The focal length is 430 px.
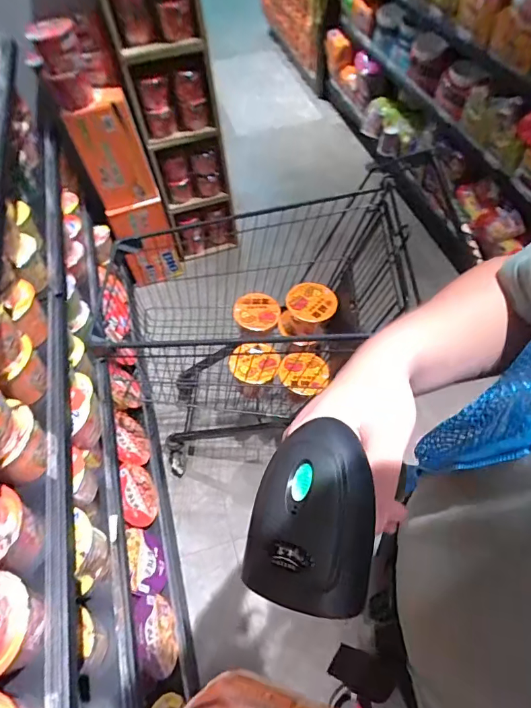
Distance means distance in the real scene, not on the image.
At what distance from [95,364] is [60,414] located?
38.3 centimetres

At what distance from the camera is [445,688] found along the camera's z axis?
0.920ft

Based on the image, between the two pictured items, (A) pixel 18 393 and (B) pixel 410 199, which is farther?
(B) pixel 410 199

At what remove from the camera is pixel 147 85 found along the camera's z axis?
1.484 m

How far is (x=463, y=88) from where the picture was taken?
1.498 meters

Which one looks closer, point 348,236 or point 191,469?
point 348,236

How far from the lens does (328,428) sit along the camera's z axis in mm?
234

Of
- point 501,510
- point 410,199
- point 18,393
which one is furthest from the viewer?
point 410,199

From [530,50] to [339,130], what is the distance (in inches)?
44.12

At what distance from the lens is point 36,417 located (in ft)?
2.657

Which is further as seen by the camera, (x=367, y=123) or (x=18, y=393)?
(x=367, y=123)

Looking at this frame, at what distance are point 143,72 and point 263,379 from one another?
1136 mm

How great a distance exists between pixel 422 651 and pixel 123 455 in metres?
1.163

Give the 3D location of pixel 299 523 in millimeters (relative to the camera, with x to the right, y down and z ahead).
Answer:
(17, 83, 208)

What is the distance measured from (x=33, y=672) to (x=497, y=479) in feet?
2.297

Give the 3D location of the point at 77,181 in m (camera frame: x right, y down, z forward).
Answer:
(-0.681, -0.625, 1.560)

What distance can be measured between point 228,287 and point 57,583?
0.838m

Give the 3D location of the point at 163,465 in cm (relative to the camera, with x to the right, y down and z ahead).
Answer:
(-35.9, 39.3, 150.1)

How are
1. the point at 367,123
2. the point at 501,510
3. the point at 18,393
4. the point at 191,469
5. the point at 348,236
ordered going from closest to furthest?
1. the point at 501,510
2. the point at 18,393
3. the point at 348,236
4. the point at 191,469
5. the point at 367,123

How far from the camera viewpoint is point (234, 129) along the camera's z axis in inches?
90.93

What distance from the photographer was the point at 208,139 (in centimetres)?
153.6

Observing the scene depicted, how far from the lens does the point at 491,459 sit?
280 mm

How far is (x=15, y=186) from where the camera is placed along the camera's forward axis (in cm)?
111.9
